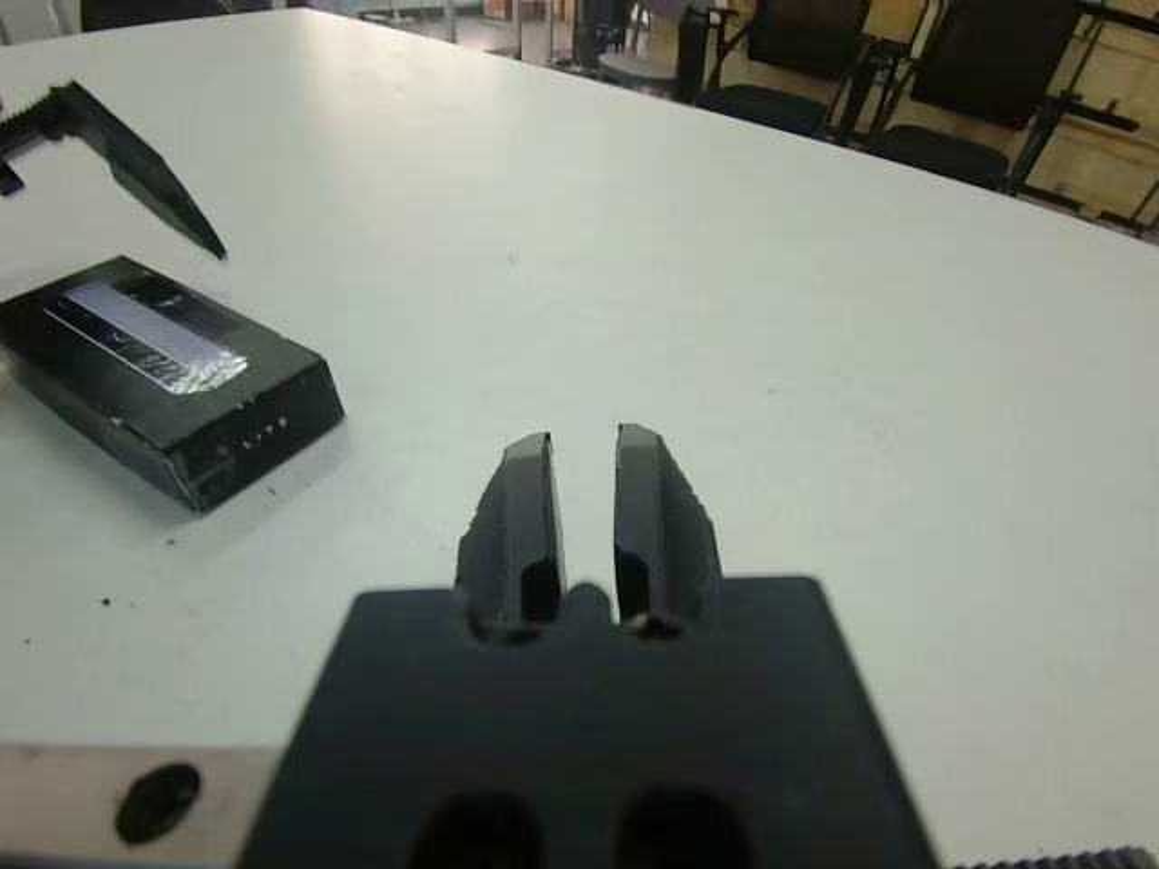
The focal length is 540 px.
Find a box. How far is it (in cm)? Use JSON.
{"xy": [200, 397], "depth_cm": 15.6}
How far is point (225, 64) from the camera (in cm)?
51.1
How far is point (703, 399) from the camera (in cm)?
22.1
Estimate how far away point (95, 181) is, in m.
0.306
